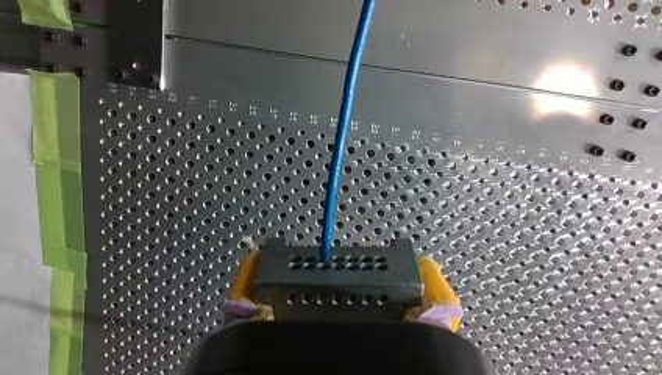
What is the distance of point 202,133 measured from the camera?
46.8 centimetres

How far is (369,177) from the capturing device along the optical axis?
18.43 inches

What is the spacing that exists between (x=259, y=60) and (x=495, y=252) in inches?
11.90

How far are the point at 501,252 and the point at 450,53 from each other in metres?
0.204

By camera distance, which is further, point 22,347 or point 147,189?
point 22,347

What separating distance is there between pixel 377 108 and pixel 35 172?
365 mm

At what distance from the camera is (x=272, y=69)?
0.443 metres

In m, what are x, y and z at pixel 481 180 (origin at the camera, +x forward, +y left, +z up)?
(0.462, -0.146, 0.020)

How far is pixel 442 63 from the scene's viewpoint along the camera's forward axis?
0.428 m

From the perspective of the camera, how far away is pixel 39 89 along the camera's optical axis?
1.537 feet

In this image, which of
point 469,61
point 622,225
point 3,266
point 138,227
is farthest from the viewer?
point 3,266

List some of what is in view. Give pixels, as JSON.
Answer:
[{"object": "cable", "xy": [336, 164]}]

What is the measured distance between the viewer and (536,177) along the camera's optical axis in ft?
1.496

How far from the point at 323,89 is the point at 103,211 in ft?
0.889

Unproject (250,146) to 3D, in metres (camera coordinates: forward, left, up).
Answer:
(0.468, 0.082, 0.054)

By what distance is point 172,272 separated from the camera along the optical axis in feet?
1.710

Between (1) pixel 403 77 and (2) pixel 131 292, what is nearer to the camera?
(1) pixel 403 77

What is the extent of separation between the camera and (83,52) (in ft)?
1.487
